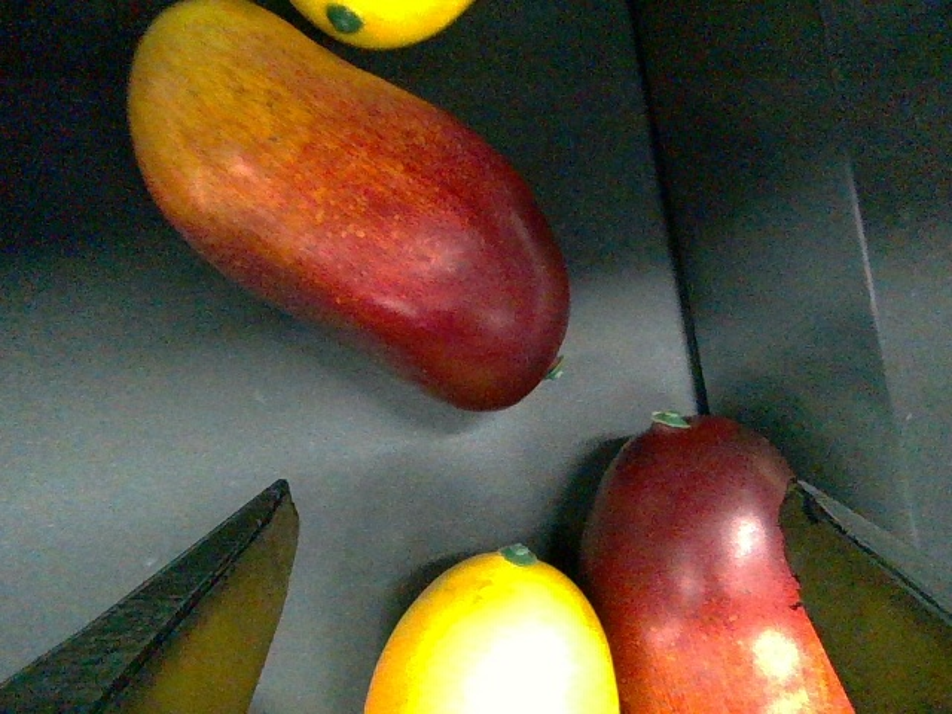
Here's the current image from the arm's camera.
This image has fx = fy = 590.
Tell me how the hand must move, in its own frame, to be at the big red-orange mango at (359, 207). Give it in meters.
Left by 0.032 meters, then up by 0.038 meters, then forward by 0.043 meters

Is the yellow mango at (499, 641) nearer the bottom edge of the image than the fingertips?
Yep

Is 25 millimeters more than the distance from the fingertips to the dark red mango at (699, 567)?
Nope

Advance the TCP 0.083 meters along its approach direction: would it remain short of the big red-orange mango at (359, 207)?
Nope

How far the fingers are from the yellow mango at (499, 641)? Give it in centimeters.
4.0 centimeters

